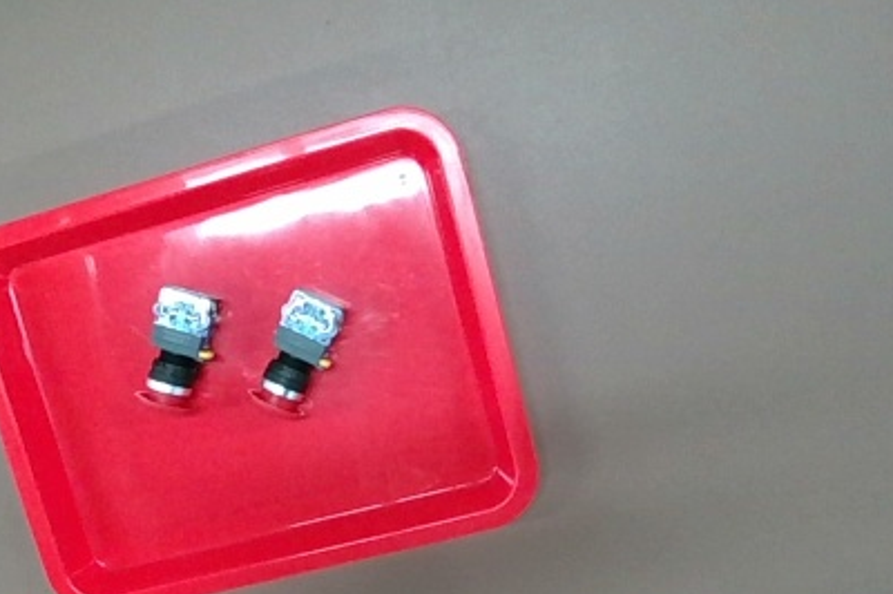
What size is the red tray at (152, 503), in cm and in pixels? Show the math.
Real span ≈ 33.1 cm
Opposite edges: (2, 436), (496, 303)
Apparent span = √((496 - 2)² + (436 - 303)²) = 512 px
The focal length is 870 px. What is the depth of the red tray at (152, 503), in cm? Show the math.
Depth = focal length · real span / apparent span = 870 · 33.1 / 512 = 56.2 cm
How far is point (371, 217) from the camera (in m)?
0.548
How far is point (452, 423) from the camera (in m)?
0.566
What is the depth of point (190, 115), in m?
0.550
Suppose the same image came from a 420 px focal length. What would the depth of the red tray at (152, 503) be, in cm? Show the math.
Depth = focal length · real span / apparent span = 420 · 33.1 / 512 = 27.2 cm
